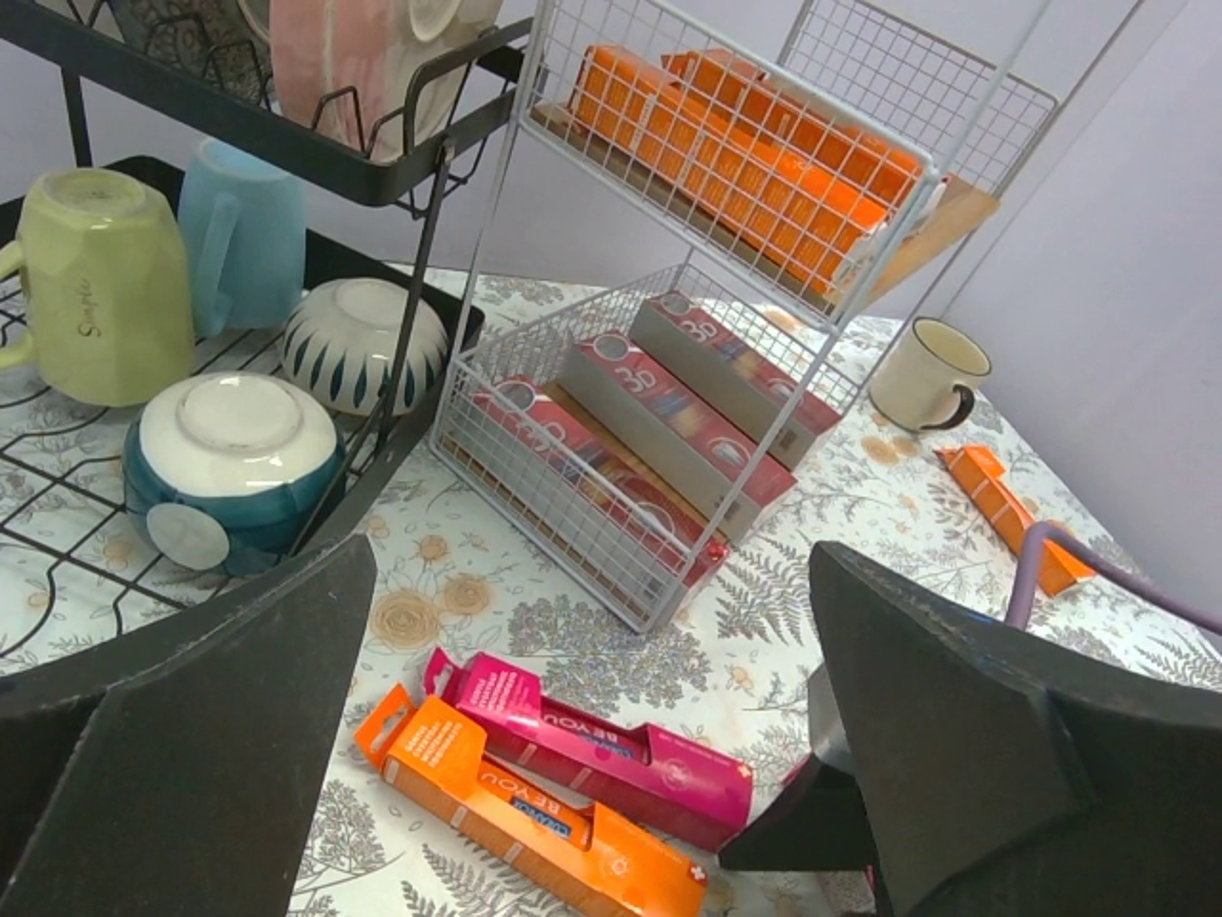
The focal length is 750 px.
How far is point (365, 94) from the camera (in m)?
0.299
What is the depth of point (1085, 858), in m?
0.067
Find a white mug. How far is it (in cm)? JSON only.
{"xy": [936, 371], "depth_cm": 71.9}
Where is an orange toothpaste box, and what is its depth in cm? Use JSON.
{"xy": [592, 858], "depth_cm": 33.7}
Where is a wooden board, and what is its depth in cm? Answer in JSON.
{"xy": [965, 209], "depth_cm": 46.9}
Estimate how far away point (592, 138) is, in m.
0.362
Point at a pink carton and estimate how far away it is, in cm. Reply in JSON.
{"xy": [673, 784], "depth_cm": 37.5}
